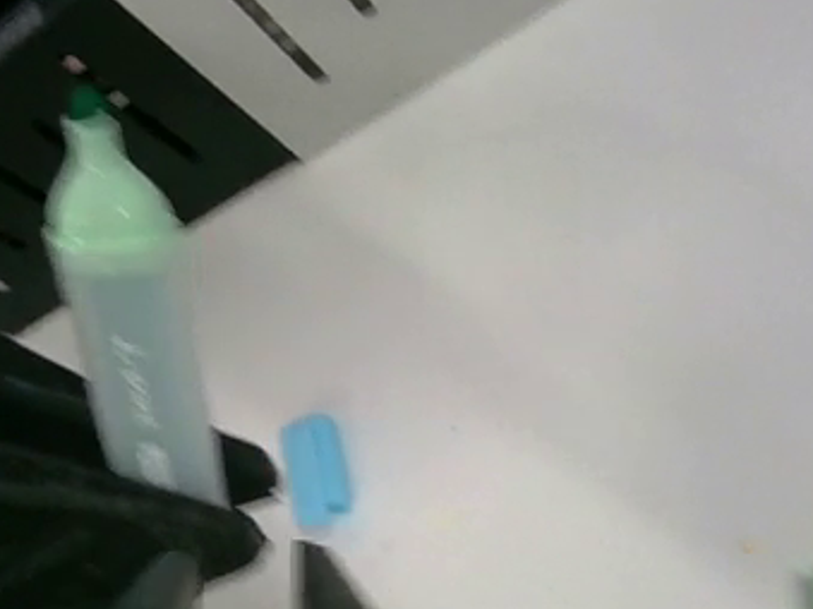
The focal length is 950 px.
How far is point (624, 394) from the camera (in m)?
0.315
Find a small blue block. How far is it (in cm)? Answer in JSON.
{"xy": [312, 439], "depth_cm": 36.3}
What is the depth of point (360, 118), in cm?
40.5
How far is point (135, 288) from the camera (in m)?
0.176
